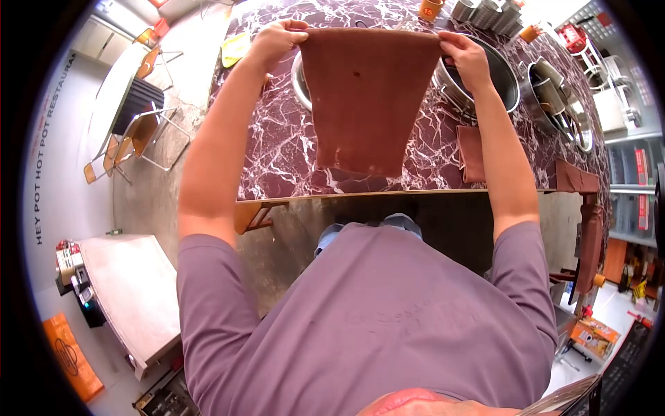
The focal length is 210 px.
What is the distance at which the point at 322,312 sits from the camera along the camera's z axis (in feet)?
0.791

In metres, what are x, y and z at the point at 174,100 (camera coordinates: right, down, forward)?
(-1.806, -1.144, 1.395)

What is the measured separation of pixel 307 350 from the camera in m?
0.190

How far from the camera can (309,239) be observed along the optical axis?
1.448 m

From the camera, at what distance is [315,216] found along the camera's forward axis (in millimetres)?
1436

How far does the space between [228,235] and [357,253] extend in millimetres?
206

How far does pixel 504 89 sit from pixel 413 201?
94.3 cm

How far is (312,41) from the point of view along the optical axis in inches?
11.42

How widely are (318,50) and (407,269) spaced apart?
0.426m

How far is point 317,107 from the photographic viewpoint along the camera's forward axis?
0.468 m

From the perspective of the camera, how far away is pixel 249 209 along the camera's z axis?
97.3 cm

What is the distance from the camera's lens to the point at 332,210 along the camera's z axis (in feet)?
4.716

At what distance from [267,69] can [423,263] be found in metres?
0.405

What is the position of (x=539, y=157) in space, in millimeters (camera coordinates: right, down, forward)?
(833, -235, 624)

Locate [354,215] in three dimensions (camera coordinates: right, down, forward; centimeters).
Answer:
(3.2, 2.7, 138.8)

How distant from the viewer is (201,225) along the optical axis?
0.223 m

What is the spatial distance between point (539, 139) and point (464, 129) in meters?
0.474
